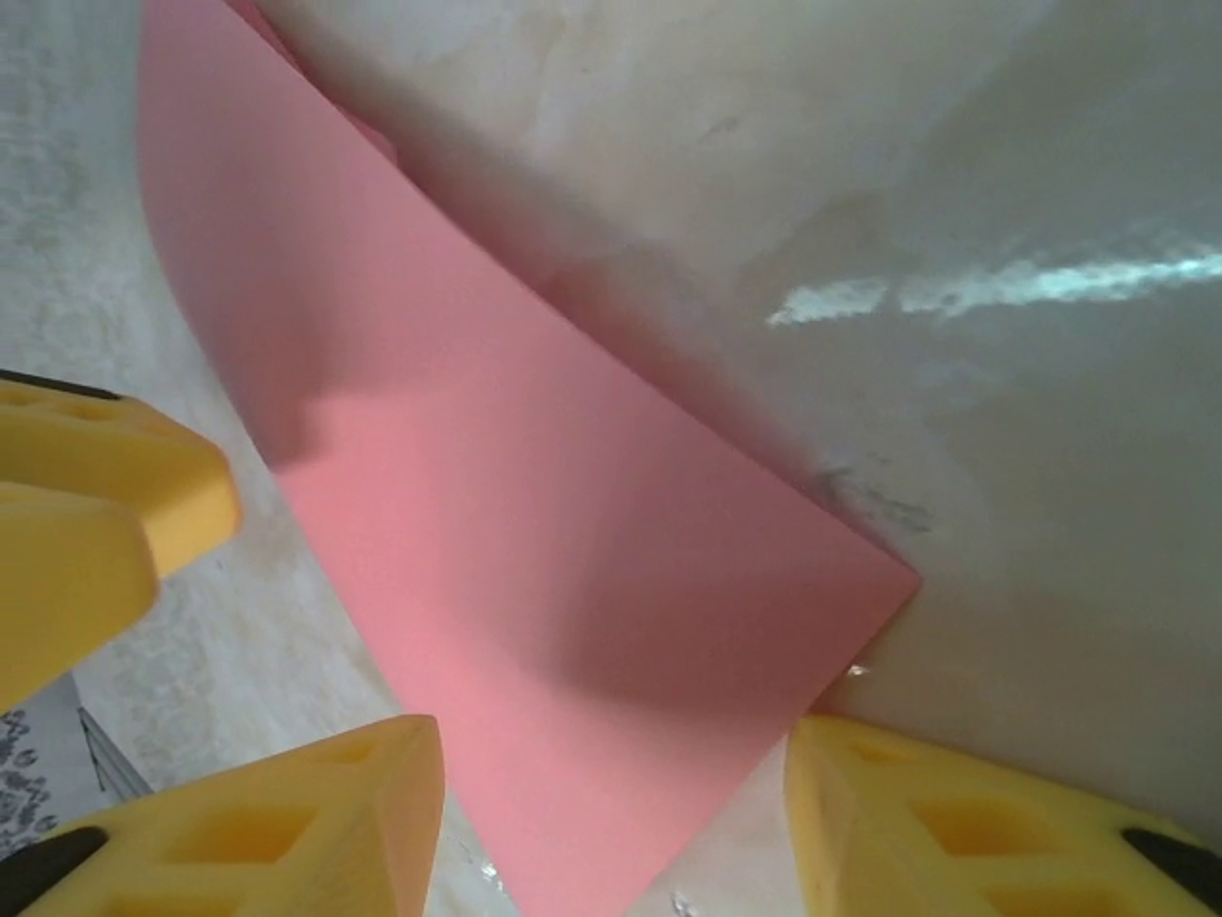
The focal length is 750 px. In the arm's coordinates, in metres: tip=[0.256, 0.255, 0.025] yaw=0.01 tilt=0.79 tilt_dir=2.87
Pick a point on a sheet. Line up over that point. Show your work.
Sheet: pixel (554, 554)
Going straight down, the gripper lands at: (679, 710)
Error right in the picture ≈ -0.024 m
Error up in the picture ≈ 0.016 m
Picture right, in the arm's axes = (cos(yaw), sin(yaw)) = (cos(0.01), sin(0.01)) = (1.000, 0.010)
Picture up, in the arm's axes = (-sin(yaw), cos(yaw)) = (-0.010, 1.000)
Move = error right × picture right + error up × picture up = -0.024 × (1.000, 0.010) + 0.016 × (-0.010, 1.000) = (-0.024, 0.016) m
New position = tip + move = (0.256, 0.255) + (-0.024, 0.016) = (0.232, 0.271) m
Length of the move = √((-0.024)² + 0.016²) = 0.029 m
Already lined up (within 0.02 m)? 0.029 ≥ 0.02, so no
